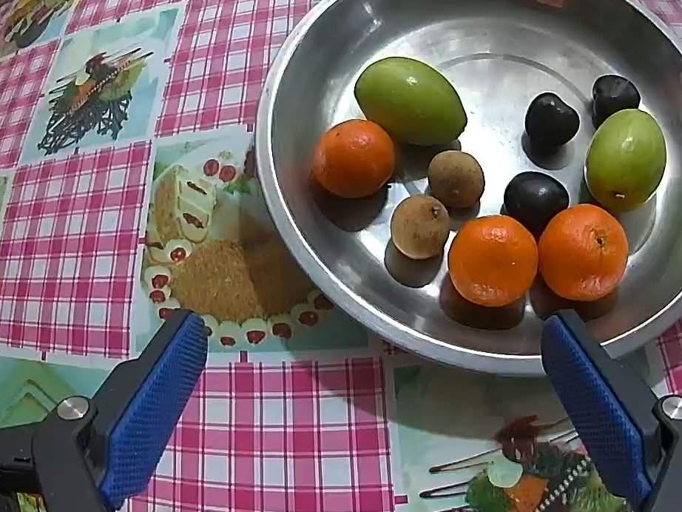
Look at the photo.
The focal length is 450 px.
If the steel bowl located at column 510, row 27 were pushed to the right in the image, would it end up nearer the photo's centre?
no
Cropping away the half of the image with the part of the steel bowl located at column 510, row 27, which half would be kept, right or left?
left
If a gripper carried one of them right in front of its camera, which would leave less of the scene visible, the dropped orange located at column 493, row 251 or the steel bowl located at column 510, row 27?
the steel bowl
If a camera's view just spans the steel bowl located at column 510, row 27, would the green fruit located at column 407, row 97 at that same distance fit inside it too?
yes
